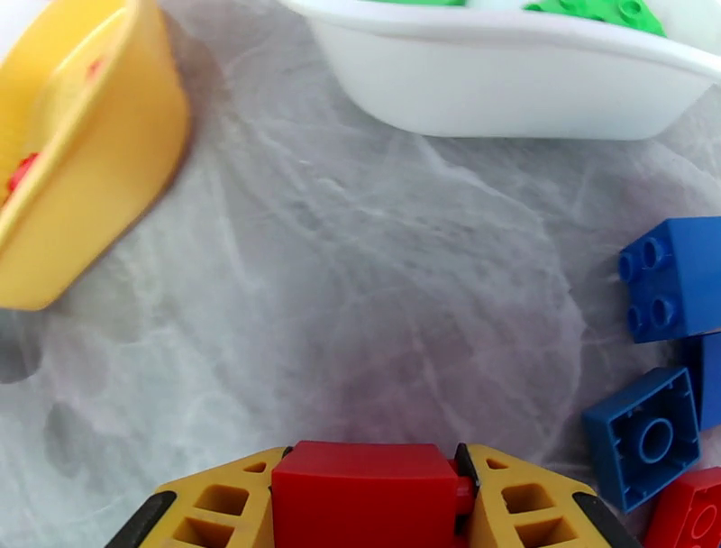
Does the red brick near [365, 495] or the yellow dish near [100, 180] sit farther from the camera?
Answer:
Farther: the yellow dish
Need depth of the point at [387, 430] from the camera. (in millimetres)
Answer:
Its depth is about 106 millimetres.
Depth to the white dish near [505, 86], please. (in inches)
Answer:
Roughly 3.2 inches from the viewpoint.
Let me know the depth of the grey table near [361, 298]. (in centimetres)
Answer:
The depth is 11.6 centimetres.
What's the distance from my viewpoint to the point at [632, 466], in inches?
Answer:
About 3.0 inches.
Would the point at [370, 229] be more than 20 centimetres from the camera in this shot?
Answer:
No
